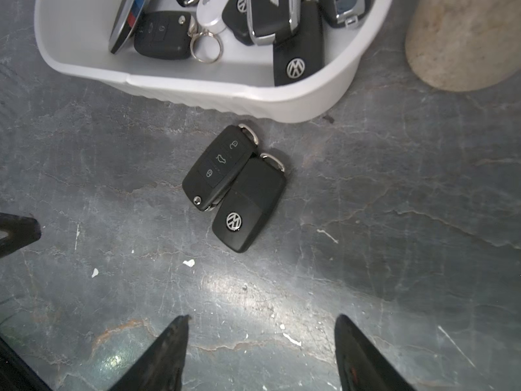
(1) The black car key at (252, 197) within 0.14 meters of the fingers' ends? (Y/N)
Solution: Y.
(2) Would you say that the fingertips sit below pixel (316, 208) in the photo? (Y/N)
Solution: Y.
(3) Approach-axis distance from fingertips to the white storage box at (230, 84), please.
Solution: 5.4 centimeters.
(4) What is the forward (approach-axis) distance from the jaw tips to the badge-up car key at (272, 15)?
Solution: 11.1 centimeters.
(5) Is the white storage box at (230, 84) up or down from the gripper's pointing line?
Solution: Up.
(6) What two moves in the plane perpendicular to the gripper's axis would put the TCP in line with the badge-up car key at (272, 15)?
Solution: 0.5 centimeters to the right / 12.1 centimeters up.
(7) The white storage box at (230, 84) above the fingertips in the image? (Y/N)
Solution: Y.
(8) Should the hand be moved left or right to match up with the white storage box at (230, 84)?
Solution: Left.
